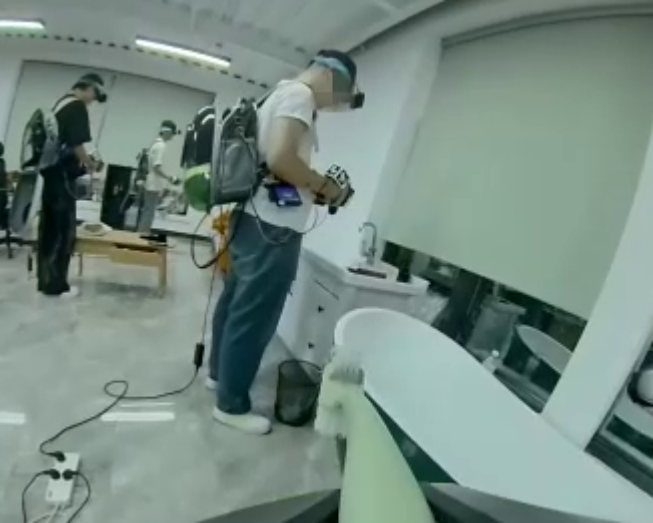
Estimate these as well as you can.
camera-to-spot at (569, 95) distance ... 118.0 centimeters
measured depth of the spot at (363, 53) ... 292.0 centimeters
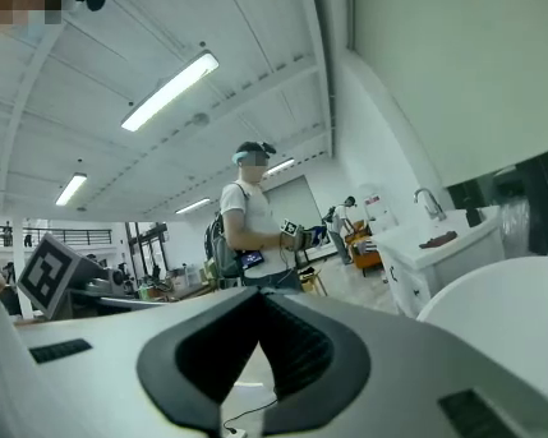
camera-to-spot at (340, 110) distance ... 262.5 centimeters
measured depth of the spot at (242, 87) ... 204.3 centimeters
